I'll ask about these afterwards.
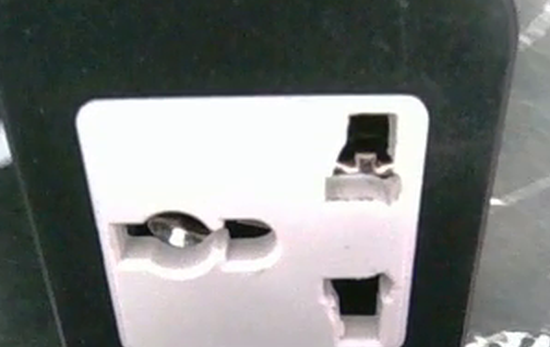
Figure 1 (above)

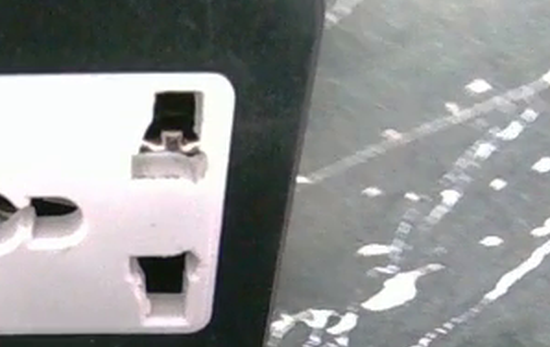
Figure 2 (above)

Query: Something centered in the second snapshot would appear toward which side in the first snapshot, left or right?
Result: right
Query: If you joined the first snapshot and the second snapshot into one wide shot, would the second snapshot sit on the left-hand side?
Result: no
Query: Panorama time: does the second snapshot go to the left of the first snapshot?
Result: no
